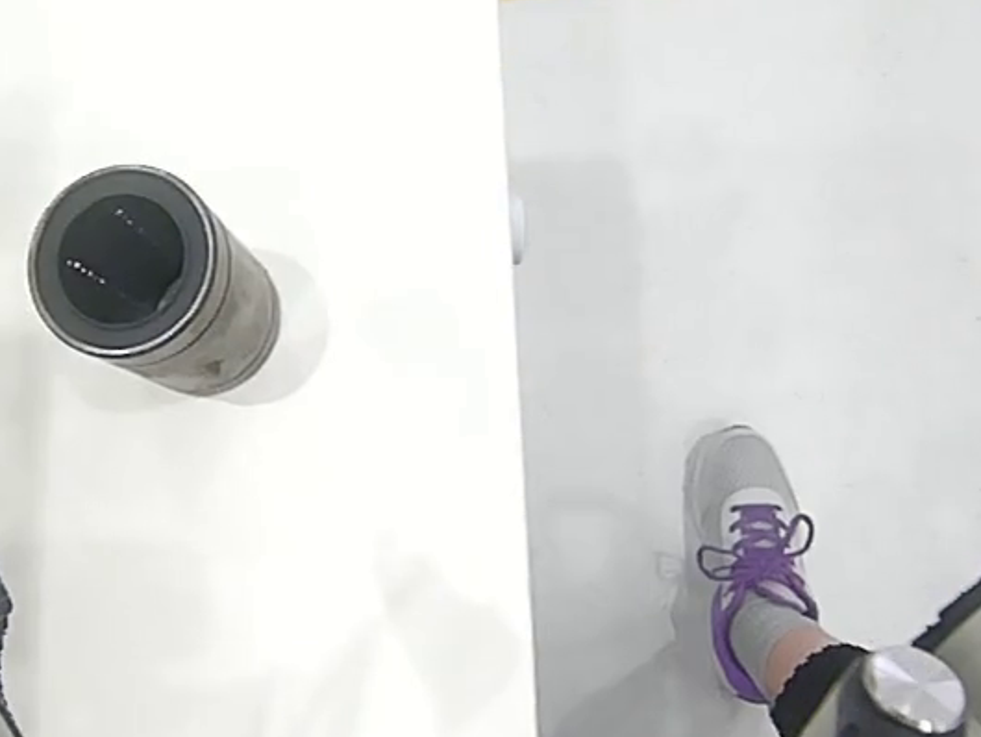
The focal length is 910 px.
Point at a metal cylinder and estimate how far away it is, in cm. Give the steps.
Location: (139, 276)
Endpoints: (123, 365), (194, 192)
Size in pixels = √((194 - 123)² + (365 - 192)²) = 187 px
True size ≈ 4.7 cm
Distance from the camera = focal length · true size / size in pixels = 910 · 4.7 / 187 = 22.9 cm
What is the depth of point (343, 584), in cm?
28.1
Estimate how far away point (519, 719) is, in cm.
26.9
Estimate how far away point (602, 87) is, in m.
0.965
